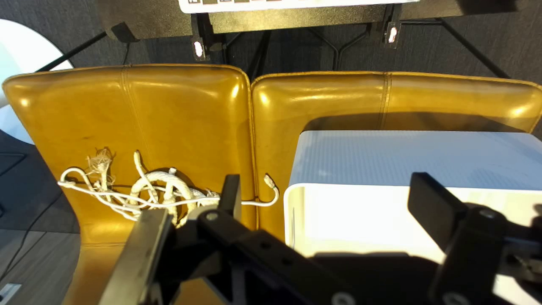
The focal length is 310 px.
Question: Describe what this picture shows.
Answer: A black gripper is held over tan leather-like seats with a bundle of white rope on the left and a white container on the right.

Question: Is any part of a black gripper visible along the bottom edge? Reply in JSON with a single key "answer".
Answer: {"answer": "yes"}

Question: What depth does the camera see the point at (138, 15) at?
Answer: 529 millimetres

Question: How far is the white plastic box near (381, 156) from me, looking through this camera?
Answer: 443 millimetres

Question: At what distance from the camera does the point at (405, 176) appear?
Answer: 400 millimetres

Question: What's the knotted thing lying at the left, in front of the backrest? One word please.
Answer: Rope

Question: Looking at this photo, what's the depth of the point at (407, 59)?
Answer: 1114 millimetres

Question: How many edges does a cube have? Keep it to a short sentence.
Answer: A cube has 12 edges.

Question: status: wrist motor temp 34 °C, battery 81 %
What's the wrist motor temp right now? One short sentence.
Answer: The wrist motor temperature is 34 °C.

